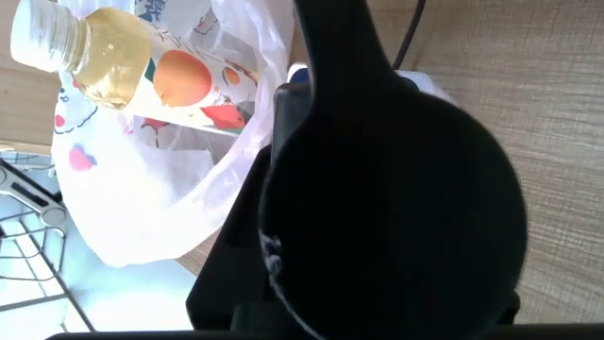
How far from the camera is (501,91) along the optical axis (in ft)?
0.581

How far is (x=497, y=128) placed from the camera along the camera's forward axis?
176mm

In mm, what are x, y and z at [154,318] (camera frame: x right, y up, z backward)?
(-765, -780, -1589)

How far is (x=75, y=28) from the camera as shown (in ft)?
0.565

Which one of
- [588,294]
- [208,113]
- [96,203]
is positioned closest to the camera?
[588,294]

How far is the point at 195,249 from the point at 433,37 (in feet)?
0.957

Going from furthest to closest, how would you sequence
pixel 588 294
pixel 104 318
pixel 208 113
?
1. pixel 104 318
2. pixel 208 113
3. pixel 588 294

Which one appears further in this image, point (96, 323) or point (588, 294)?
point (96, 323)

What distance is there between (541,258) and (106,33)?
0.270 m

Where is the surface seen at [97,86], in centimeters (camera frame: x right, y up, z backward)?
(-12.4, 5.0, -18.7)

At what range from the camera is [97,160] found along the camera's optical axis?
12.25 inches

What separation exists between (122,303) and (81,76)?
2.038 metres

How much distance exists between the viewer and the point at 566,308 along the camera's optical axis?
0.150 m

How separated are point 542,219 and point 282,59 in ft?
0.656

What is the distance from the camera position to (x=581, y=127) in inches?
6.08

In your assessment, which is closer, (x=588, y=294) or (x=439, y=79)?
(x=588, y=294)

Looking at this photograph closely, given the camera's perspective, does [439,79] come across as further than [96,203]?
No

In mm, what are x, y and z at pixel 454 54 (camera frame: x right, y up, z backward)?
(97, 73, -195)

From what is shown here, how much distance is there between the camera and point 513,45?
176 mm

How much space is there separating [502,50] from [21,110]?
0.688 m

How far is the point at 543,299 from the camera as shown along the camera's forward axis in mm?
156

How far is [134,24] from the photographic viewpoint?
0.193 meters
